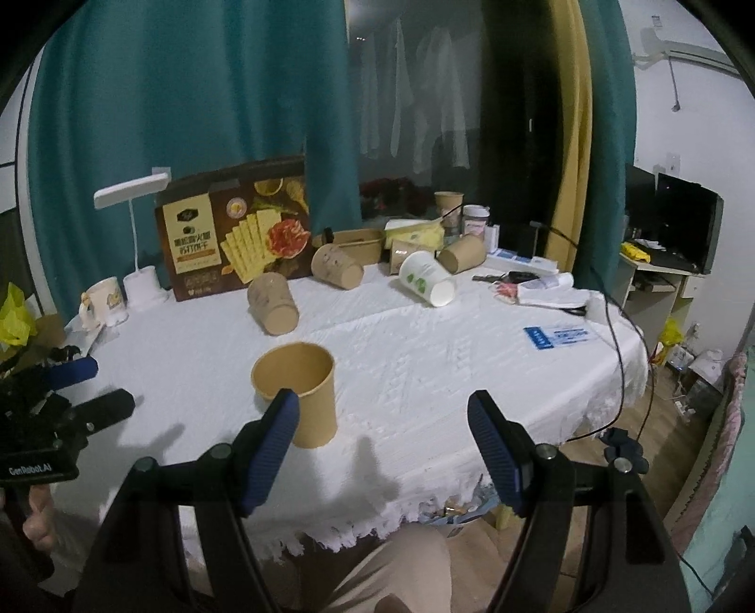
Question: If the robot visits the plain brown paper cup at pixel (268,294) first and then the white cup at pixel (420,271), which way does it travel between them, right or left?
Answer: Right

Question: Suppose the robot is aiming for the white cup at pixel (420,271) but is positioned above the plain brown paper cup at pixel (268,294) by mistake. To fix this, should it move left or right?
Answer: Right

